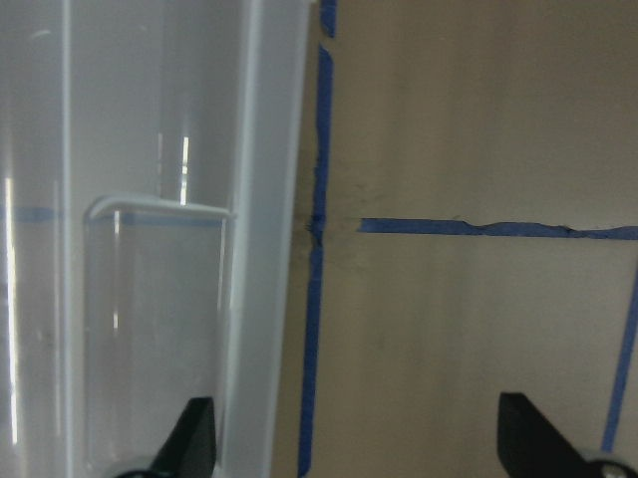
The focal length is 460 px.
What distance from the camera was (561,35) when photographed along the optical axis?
297 mm

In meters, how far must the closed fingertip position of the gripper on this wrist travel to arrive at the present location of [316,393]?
0.185

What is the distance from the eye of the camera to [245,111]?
294mm

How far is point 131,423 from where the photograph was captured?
13.02 inches

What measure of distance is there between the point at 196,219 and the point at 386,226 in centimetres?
12.7

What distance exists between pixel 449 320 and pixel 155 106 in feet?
0.807

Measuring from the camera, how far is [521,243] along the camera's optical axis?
12.73 inches

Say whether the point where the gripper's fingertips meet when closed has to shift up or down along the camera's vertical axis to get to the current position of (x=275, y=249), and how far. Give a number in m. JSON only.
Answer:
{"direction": "up", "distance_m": 0.051}

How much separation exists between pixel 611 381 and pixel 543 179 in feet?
0.553

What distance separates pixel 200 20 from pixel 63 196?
142 millimetres

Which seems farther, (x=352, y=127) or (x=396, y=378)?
(x=396, y=378)

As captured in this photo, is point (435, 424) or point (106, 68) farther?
point (435, 424)

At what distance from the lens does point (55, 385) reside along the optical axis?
320 mm

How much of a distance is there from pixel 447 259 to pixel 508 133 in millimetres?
94

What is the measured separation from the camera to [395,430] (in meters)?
0.346

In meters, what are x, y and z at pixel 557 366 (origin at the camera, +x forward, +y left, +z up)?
(0.344, -0.174, -0.098)

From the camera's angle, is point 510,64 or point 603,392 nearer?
point 510,64

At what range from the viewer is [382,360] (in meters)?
0.334

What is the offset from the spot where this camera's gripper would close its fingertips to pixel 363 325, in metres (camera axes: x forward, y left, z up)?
(0.168, -0.016, -0.003)

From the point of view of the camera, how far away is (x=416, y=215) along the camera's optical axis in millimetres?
315

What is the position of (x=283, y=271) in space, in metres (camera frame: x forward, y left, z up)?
(0.316, 0.029, -0.024)

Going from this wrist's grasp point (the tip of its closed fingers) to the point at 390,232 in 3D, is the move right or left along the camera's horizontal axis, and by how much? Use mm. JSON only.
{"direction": "right", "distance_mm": 34}

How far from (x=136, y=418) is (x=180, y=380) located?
4.4cm

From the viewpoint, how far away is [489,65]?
0.979ft

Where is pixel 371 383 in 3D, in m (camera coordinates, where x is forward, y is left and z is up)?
(0.337, -0.034, -0.108)
